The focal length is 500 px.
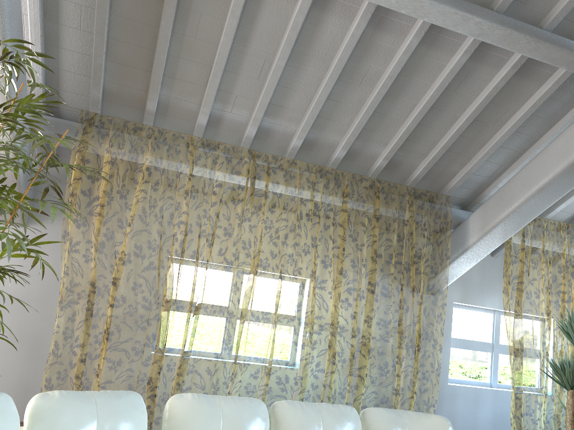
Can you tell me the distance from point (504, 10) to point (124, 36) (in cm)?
268

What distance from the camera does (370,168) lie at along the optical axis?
4.80 metres

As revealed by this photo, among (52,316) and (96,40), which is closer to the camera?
(96,40)

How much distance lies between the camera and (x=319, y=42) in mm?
3668

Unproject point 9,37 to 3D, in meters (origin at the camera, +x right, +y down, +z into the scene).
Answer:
(-1.66, -1.06, 2.97)

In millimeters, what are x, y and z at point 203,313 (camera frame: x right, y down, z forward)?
(-1627, 1921, 9654)

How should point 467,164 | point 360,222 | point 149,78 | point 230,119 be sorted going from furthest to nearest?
point 360,222, point 467,164, point 230,119, point 149,78

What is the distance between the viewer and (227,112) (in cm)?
419

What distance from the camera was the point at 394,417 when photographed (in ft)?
8.17

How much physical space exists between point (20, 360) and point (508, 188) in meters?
4.60

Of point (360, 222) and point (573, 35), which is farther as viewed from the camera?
point (360, 222)

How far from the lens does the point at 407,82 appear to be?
13.1 ft

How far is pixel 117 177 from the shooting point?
33.6ft

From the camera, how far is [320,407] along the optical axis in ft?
7.81

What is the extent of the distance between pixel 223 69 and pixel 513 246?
909cm

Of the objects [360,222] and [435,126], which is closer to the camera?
[435,126]

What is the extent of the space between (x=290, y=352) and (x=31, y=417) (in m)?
7.88

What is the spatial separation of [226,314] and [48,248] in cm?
536

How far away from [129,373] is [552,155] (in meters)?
7.94

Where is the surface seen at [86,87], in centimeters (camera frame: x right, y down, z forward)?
(-159, -102, 395)

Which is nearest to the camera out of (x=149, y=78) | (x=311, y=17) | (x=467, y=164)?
(x=311, y=17)

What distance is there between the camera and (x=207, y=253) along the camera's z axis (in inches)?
386

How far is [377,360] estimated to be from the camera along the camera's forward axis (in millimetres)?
9548
